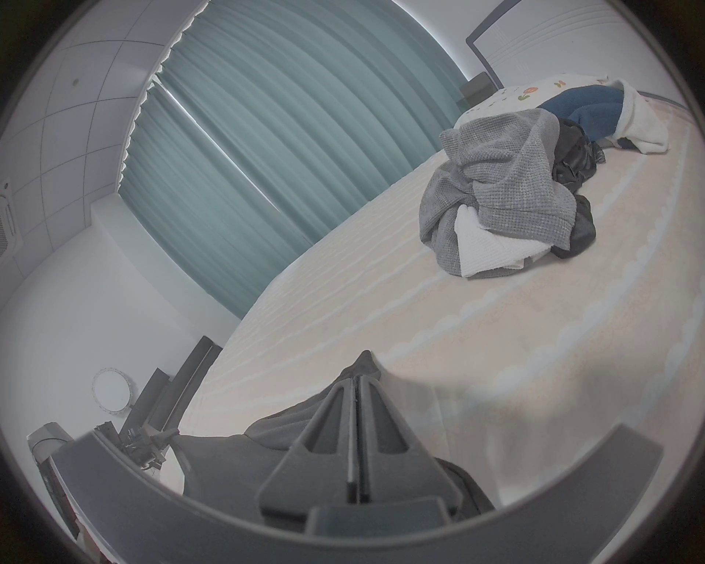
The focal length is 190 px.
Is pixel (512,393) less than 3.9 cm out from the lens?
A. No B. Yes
A. No
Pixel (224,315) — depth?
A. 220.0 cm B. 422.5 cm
A. 220.0 cm
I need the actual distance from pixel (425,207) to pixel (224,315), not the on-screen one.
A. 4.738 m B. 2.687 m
B. 2.687 m
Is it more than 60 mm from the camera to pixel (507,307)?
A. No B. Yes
B. Yes
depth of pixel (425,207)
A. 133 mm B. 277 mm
B. 277 mm
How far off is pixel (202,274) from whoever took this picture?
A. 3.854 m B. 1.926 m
B. 1.926 m
